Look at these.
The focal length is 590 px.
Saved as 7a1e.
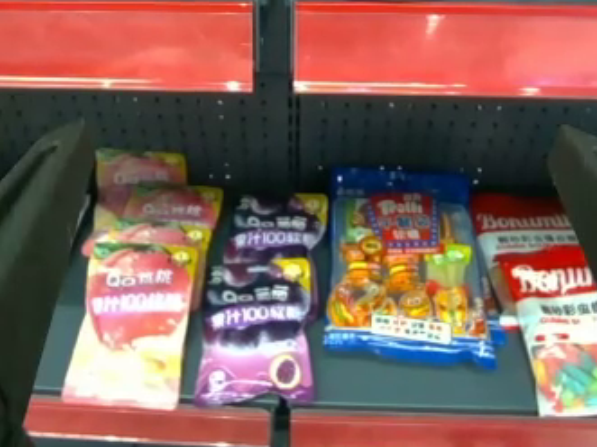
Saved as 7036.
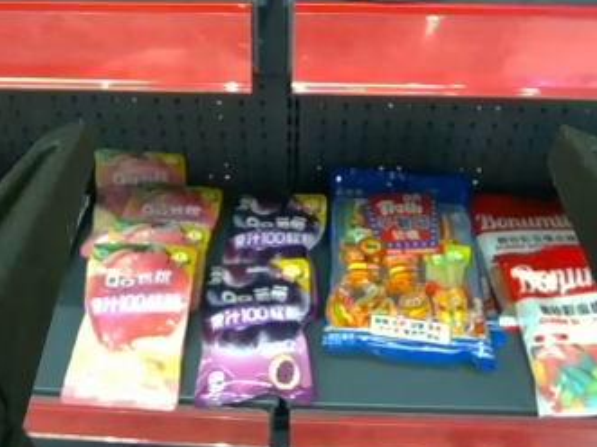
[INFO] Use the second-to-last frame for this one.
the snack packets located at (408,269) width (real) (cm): 15.1
